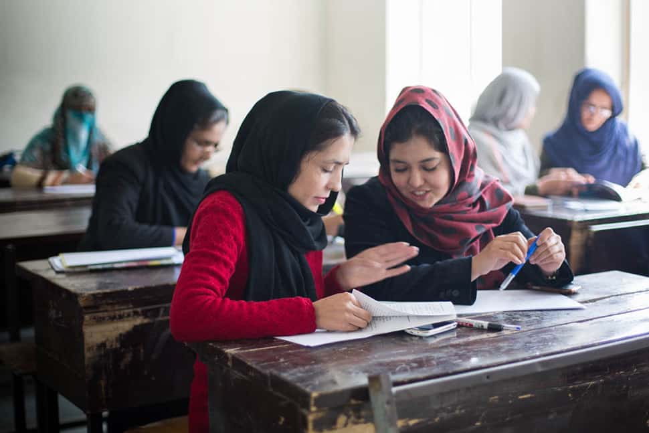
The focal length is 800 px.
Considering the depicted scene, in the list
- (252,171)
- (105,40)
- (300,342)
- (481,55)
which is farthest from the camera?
(105,40)

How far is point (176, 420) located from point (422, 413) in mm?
895

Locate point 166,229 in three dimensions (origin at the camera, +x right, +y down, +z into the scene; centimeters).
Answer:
(-56, 4, 281)

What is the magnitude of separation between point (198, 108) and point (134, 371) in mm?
1166

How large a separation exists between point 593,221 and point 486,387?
1.35m

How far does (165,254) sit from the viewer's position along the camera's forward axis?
2.31 m

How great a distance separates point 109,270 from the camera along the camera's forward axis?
7.16ft

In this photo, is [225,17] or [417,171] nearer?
[417,171]

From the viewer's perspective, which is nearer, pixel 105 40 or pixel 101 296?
pixel 101 296

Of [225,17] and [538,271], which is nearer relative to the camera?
[538,271]

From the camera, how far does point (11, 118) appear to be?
6.55 metres

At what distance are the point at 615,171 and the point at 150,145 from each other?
7.12ft

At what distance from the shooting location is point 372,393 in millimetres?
1079

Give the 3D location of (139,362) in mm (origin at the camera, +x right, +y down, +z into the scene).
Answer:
(-466, 367, 2012)

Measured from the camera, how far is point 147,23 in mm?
6961

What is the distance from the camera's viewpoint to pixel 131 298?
6.48 feet

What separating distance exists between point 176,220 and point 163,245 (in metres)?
0.22

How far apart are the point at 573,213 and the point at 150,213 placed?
1481 millimetres

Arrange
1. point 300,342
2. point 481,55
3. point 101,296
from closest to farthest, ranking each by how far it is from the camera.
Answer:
point 300,342
point 101,296
point 481,55

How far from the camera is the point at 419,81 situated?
6520 millimetres

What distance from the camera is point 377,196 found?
1.94m

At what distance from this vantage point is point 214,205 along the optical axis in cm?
150

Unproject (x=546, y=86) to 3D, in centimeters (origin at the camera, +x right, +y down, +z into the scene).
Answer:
(137, -80, 495)
